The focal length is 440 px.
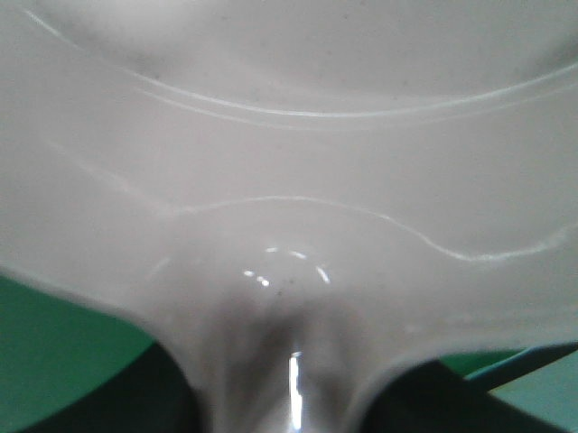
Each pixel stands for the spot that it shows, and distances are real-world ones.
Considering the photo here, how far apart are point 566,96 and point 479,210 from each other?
37 mm

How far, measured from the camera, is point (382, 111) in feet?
0.41

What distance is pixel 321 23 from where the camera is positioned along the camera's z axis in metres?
0.12

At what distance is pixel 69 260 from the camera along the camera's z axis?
130mm

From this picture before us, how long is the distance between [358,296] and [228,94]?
65 millimetres

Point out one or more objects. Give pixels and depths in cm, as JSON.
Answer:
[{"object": "dustpan", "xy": [289, 162], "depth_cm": 12.5}]

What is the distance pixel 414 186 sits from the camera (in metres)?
0.12

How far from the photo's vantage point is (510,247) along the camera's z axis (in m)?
0.11

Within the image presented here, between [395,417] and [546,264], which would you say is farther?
[546,264]

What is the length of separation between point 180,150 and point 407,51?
0.219ft

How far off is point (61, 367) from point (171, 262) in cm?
23.4

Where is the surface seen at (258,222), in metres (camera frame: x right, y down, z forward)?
(-0.004, 0.007, 0.119)

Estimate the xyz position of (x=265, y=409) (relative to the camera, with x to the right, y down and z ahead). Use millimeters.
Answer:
(-2, 41, 87)

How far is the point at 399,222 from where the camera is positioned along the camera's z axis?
118 mm

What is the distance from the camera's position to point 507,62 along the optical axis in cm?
11.7

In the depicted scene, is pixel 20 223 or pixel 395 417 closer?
pixel 395 417

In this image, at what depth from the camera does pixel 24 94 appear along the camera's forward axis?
123 millimetres

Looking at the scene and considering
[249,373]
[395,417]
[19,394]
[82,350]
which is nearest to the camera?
[395,417]
